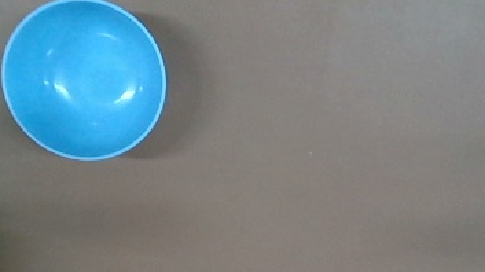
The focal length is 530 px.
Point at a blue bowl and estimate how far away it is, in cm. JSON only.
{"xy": [84, 65], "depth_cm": 48.5}
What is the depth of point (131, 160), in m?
0.514
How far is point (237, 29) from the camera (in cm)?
49.3
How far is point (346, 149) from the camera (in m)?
0.522
